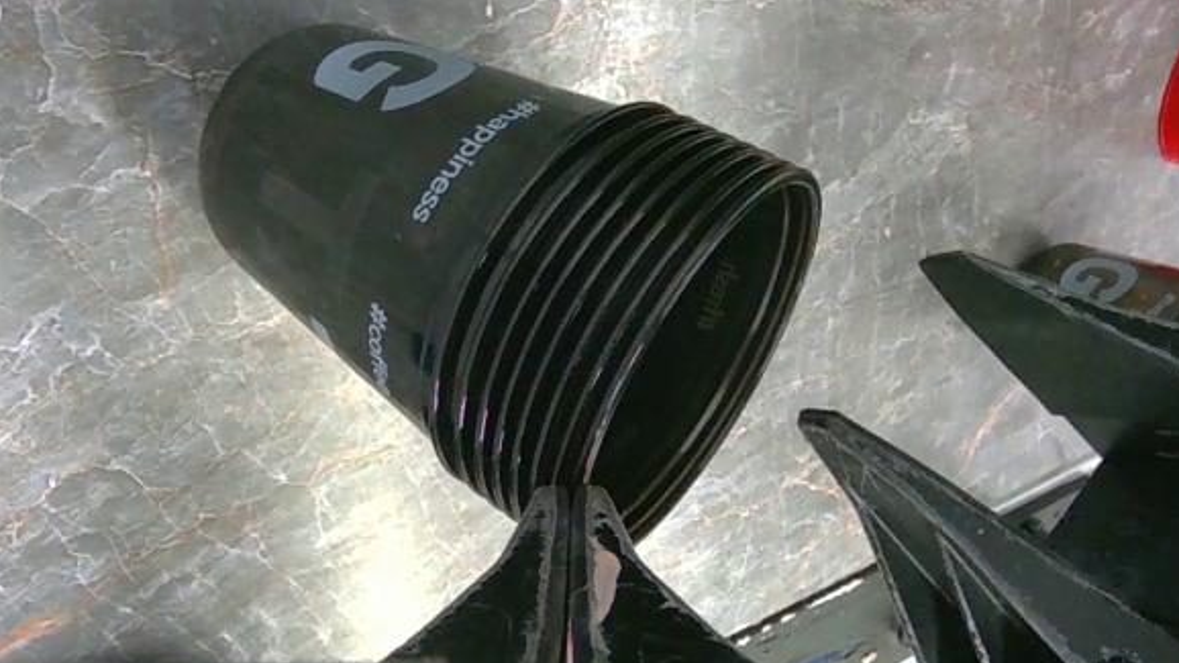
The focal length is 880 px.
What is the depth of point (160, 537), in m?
0.267
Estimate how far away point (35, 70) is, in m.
0.195
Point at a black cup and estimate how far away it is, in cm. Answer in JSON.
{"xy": [533, 245], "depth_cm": 14.3}
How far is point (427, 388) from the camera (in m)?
0.153
